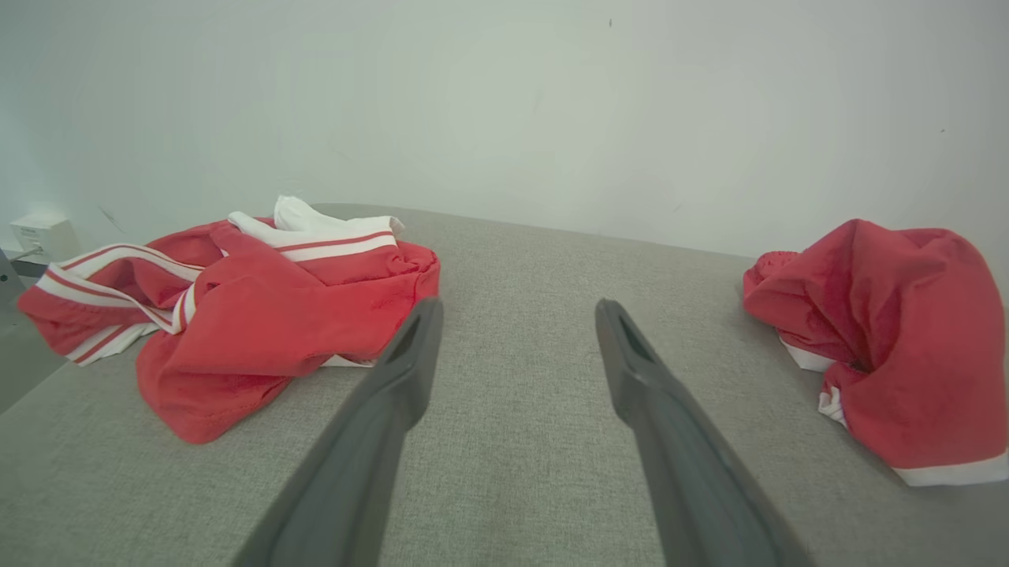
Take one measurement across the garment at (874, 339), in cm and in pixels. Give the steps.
Actual span ≈ 14.9 cm
Opposite edges: (870, 222), (879, 457)
Span in the image = sqrt((879 - 870)^2 + (457 - 222)^2) = 235 px
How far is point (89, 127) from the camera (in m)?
0.60
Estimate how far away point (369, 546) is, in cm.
6.0
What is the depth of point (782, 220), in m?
0.64
